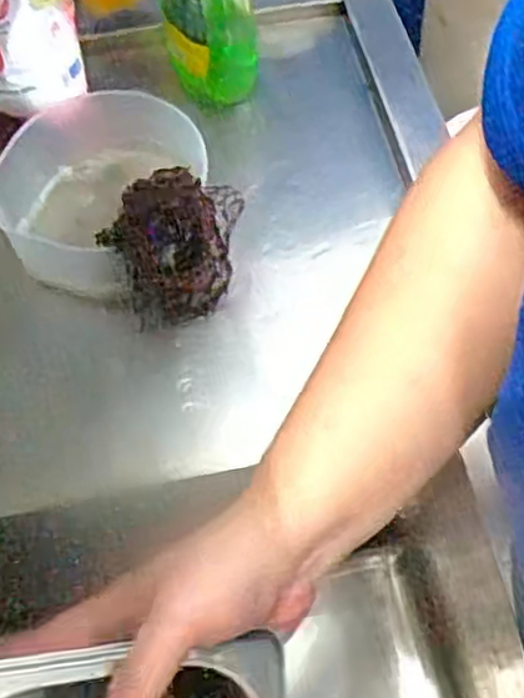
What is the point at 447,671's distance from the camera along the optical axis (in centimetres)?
73.5

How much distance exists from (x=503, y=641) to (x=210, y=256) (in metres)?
0.423

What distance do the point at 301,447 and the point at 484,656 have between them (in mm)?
441

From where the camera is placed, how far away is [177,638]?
0.338 m

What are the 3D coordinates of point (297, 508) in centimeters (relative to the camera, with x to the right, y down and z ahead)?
(1.6, 7.0, 36.8)

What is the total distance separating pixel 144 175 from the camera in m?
0.675

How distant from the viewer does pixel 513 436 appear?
0.294 meters

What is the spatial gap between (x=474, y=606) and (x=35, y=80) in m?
0.578

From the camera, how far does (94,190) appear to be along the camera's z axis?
0.669 metres

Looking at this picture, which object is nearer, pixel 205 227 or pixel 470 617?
pixel 205 227

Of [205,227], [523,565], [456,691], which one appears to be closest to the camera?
[523,565]

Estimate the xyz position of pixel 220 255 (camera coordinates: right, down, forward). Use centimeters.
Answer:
(-2.9, -6.7, 58.3)

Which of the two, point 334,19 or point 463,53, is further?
point 463,53

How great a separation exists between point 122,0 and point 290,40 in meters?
0.158

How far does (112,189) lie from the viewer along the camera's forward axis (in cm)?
67.5

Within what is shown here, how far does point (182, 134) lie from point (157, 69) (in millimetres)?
172

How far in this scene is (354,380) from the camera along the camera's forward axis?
38.5 cm

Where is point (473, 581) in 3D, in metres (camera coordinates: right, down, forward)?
(0.188, 0.205, 0.731)

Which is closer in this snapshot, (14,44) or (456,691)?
(14,44)

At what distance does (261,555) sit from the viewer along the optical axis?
1.175 feet

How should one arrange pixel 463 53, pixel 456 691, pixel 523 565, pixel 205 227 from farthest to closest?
pixel 463 53 → pixel 456 691 → pixel 205 227 → pixel 523 565

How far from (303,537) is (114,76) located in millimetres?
561

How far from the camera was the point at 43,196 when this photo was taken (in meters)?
0.653
